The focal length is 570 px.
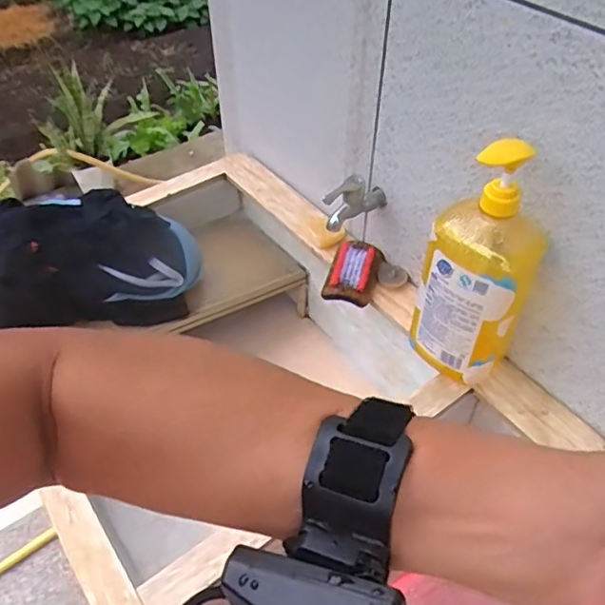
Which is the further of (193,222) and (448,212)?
(193,222)

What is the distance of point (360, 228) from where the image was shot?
84.3 cm

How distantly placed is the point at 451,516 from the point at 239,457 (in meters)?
0.082

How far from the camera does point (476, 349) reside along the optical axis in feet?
2.051

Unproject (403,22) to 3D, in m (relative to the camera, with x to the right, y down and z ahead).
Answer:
(0.110, -0.304, 0.620)

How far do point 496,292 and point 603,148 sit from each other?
6.17 inches

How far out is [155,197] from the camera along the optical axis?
92.7 centimetres

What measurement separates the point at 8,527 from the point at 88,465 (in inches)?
52.74

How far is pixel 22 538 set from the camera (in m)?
1.322

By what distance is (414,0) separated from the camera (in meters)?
0.596

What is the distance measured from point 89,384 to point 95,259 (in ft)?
1.855

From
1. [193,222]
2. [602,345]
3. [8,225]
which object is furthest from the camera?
[193,222]

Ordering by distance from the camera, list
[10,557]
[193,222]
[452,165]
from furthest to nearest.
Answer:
[10,557], [193,222], [452,165]

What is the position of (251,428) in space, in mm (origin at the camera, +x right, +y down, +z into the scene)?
(-20, 50, 226)

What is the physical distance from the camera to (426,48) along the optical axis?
607mm

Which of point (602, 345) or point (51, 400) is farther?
point (602, 345)

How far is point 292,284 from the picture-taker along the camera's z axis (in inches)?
36.92

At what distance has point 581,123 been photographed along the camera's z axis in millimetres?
501

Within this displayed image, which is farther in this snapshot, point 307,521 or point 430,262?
point 430,262

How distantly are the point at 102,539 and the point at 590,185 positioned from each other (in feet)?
1.874

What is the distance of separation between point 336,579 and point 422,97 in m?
0.558

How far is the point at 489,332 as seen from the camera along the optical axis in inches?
23.81

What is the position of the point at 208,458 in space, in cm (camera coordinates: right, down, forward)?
(-3.6, 6.1, 22.3)
